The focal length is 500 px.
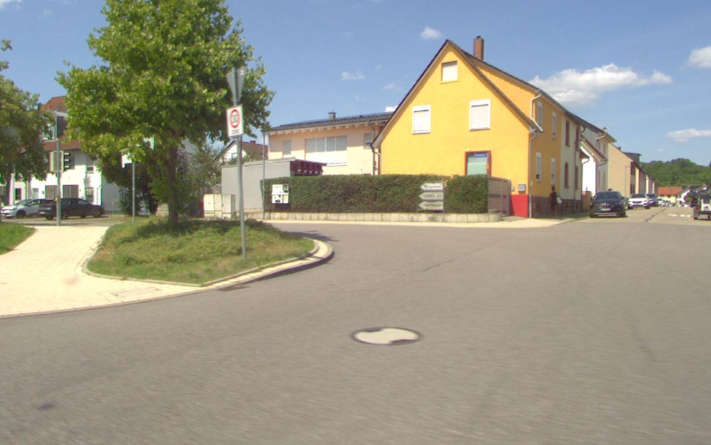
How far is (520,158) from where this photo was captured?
88.8 feet

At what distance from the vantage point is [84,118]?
12.9 m

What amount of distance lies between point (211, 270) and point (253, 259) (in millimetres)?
1056

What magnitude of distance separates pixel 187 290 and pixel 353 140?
28223 millimetres

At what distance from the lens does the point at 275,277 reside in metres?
9.78

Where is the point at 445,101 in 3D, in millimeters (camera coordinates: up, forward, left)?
(6745, 29231, -5156)

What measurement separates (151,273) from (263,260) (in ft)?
7.42

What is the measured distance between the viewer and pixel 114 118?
13059 millimetres

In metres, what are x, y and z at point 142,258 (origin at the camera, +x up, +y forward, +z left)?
(-0.79, 11.26, 4.88)

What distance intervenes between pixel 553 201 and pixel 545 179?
84.9 inches

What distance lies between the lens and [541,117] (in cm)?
2911

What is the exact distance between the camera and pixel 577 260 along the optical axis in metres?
11.5

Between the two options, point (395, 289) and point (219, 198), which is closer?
point (395, 289)

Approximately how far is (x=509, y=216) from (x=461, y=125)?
228 inches

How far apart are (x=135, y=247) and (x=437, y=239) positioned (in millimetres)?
9332

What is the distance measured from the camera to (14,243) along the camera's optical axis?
1560 cm

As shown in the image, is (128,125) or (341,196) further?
(341,196)

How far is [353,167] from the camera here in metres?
36.0

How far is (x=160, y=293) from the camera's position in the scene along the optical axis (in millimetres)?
8491

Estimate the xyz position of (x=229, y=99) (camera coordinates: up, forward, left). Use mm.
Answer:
(3475, 14424, 3686)

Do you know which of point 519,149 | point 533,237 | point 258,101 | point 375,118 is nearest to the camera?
point 258,101

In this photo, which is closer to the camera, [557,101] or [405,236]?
[405,236]

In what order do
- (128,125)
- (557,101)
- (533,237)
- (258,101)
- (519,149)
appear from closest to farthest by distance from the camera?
(128,125), (258,101), (533,237), (519,149), (557,101)
